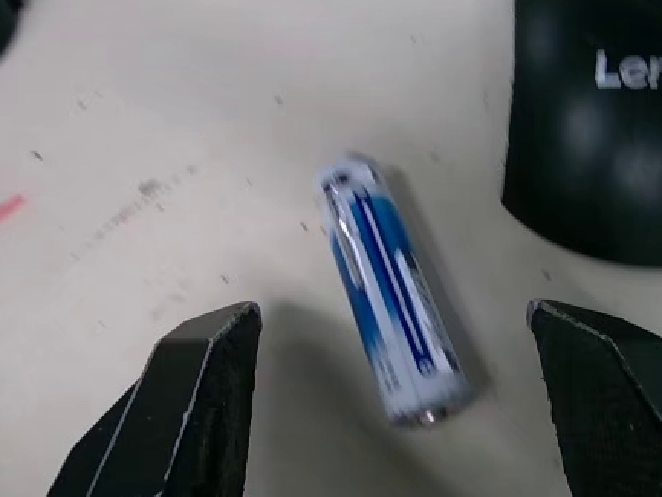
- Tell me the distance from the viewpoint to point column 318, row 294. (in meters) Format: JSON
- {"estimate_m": 0.111}
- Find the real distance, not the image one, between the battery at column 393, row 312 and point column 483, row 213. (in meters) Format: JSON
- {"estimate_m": 0.035}
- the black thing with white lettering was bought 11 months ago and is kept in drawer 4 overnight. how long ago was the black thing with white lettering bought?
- it was bought 11 months ago.
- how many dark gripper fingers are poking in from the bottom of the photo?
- two of them
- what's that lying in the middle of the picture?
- it's a blue and white battery.
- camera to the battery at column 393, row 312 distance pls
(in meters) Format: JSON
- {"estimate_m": 0.094}
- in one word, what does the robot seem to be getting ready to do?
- grasping
